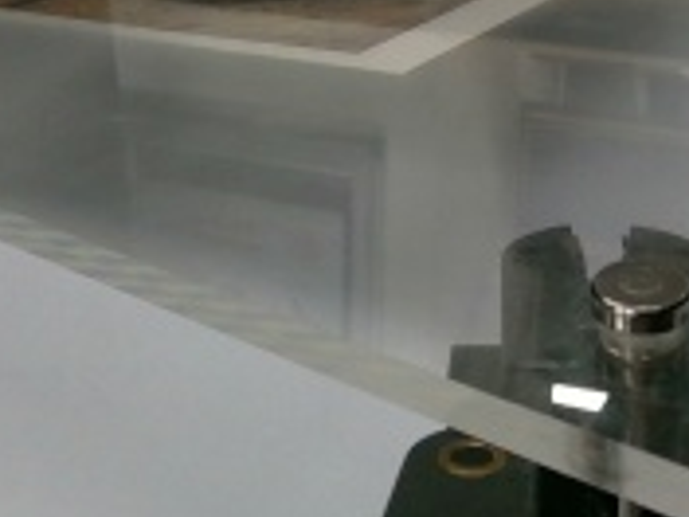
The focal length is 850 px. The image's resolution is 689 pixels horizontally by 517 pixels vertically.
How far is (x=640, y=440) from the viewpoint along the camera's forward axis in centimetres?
6.2

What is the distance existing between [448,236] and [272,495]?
0.080 meters

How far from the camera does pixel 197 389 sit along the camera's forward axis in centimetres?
18.1

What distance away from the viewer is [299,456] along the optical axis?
158 mm

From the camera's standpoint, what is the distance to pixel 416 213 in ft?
0.318

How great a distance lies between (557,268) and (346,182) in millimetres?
33

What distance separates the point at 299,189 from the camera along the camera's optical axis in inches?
4.21

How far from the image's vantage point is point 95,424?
0.605 feet

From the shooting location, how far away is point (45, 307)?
0.220 m

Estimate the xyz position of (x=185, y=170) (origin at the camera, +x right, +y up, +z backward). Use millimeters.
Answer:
(-20, 12, -121)

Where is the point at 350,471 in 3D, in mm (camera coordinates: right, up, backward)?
(2, -37, -152)

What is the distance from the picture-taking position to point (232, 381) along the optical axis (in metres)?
0.178

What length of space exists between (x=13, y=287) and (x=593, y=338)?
18.7 cm

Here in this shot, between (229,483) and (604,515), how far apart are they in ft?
0.318

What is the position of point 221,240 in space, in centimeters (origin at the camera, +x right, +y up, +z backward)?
(-1.3, 0.2, -9.8)

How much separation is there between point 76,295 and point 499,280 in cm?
15.6

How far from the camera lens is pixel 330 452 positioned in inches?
6.16
